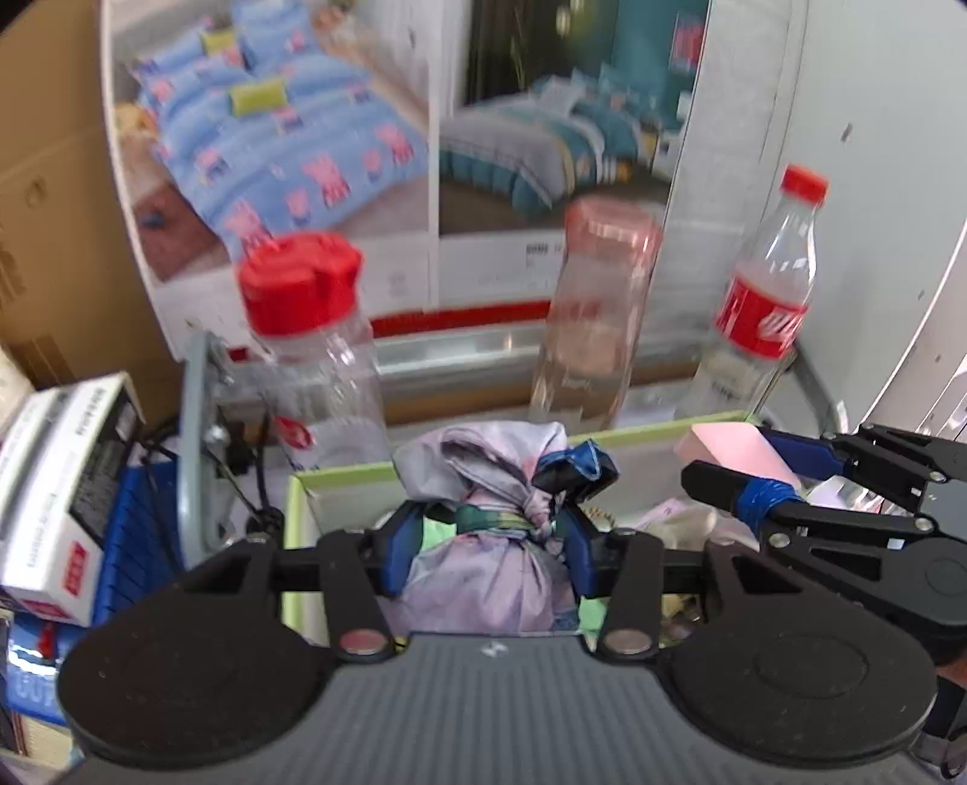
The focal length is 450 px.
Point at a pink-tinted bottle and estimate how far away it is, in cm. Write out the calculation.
Location: (595, 314)
Edge pixels: (550, 300), (641, 320)
Size in pixels = √((641 − 550)² + (320 − 300)²) = 93 px
Physical size ≈ 5.3 cm
Distance = focal length × physical size ÷ size in pixels = 450 × 5.3 ÷ 93 = 25.6 cm
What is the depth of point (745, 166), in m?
0.33
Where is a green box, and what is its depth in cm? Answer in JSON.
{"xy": [296, 514], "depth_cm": 19.5}
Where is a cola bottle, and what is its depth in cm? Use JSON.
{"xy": [764, 290], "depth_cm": 24.0}
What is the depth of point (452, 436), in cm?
14.2
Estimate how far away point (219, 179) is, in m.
0.20
